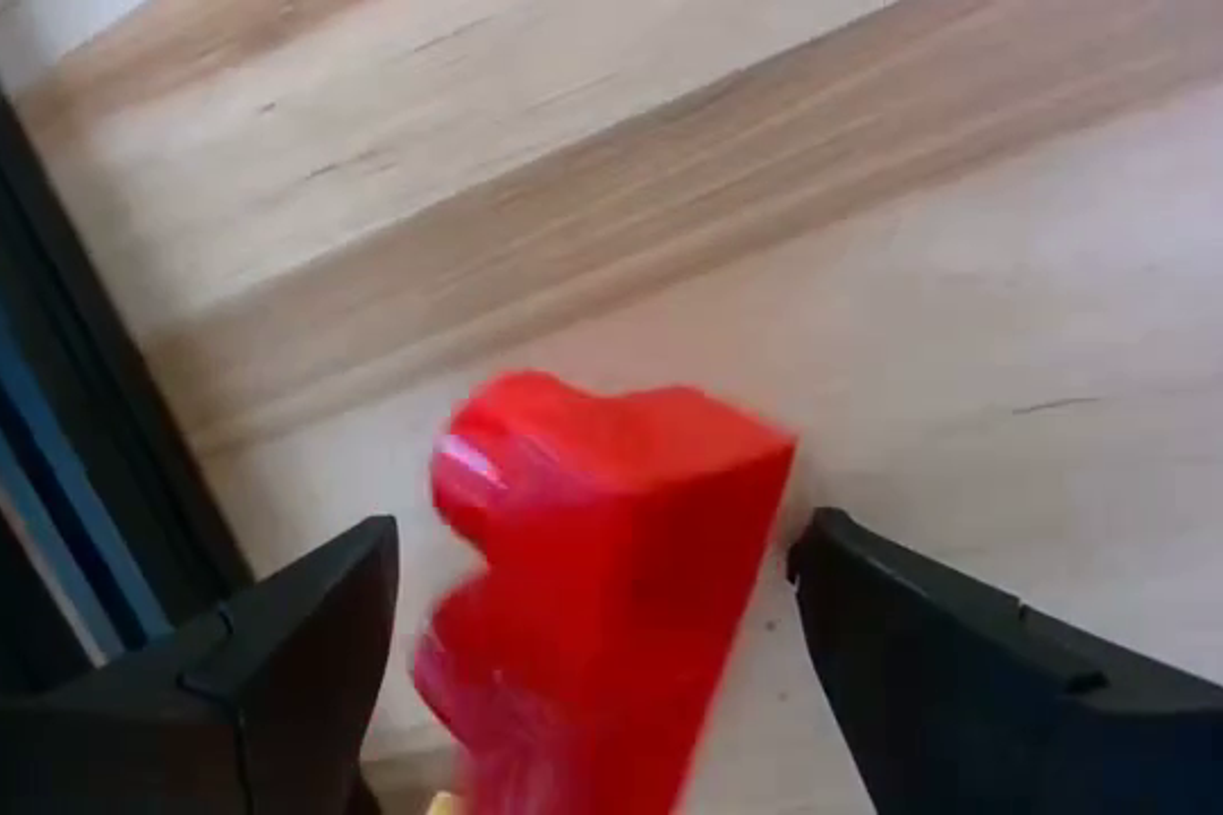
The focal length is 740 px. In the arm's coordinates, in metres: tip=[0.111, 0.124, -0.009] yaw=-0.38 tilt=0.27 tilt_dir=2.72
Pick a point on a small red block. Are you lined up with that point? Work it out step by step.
Small red block: pixel (589, 564)
Where the gripper would land: (597, 541)
Gap right in the image ~ 0.004 m
Gap up in the image ~ 0.010 m, ignoring height (the point only appears below the landing spot because of the viewpoint)
Image right, in the arm's axes = (cos(yaw), sin(yaw)) = (cos(-0.38), sin(-0.38)) = (0.929, -0.371)
Image up, in the arm's axes = (-sin(yaw), cos(yaw)) = (0.371, 0.929)
Move = gap right * image right + gap up * image up = 0.004 * (0.929, -0.371) + 0.010 * (0.371, 0.929) = (0.007, 0.008) m
Target = tip + move = (0.111, 0.124) + (0.007, 0.008) = (0.118, 0.132) m
Distance to move = sqrt(0.007**2 + 0.008**2) = 0.011 m
Lined up (within 0.02 m)? 0.011 < 0.02, so yes
